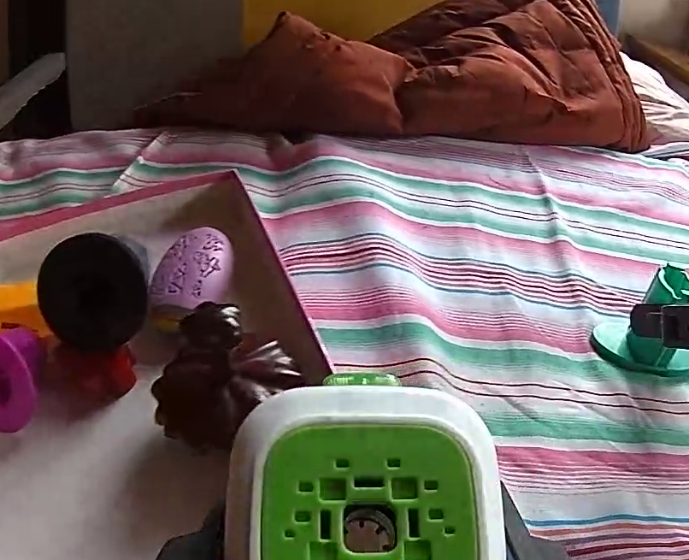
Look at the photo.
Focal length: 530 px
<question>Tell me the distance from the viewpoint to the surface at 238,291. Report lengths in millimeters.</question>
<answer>Approximately 297 mm.</answer>
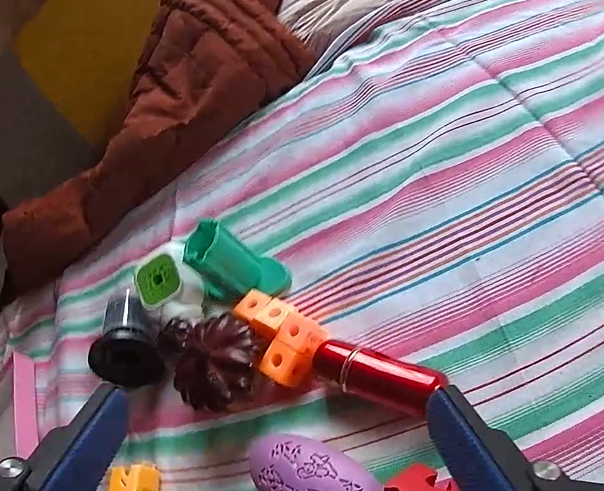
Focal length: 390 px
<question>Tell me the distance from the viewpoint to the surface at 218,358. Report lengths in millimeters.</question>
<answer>Approximately 210 mm.</answer>
